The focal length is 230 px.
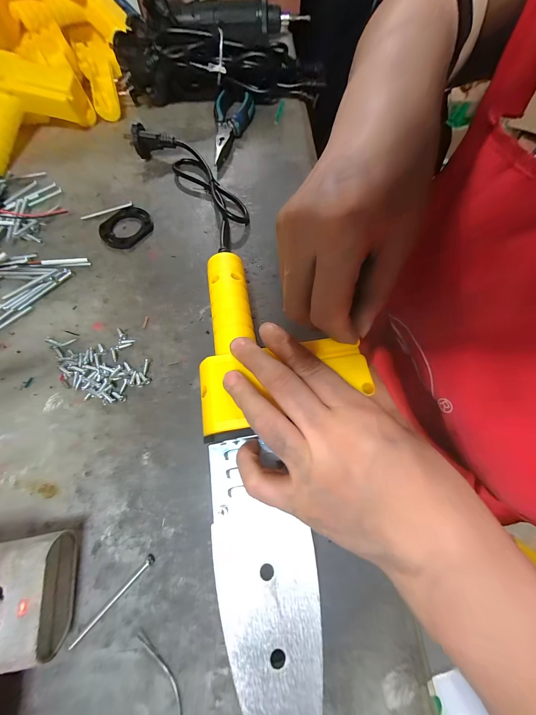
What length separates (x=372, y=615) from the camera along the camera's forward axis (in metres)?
0.153

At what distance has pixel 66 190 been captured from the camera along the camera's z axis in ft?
0.953

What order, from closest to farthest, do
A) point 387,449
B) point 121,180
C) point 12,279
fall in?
point 387,449 → point 12,279 → point 121,180

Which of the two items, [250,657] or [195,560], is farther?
[195,560]

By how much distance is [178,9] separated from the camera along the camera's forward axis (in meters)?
0.377

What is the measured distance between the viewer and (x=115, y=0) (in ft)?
1.211

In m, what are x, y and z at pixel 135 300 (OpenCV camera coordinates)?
(-0.135, -0.058, 0.238)

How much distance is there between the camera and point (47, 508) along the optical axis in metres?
0.176

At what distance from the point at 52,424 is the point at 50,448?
2.0 cm

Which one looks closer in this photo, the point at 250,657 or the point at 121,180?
the point at 250,657

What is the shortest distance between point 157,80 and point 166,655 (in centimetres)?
59.2

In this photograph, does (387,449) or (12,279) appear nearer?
(387,449)

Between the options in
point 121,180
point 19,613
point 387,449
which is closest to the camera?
point 387,449

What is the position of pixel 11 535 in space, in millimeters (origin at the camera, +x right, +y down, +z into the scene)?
(-186, 129, 169)

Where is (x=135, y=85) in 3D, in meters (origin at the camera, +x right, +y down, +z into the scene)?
(-0.183, -0.376, 0.323)

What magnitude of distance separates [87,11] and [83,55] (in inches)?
2.73

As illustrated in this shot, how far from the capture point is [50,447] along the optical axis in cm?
19.0

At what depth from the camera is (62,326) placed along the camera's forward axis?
0.749ft

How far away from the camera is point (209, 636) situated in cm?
15.1

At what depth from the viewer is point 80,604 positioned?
0.157 meters

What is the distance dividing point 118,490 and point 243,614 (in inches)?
4.74

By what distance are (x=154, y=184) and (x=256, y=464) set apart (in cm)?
34.8

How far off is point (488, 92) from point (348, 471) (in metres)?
0.265
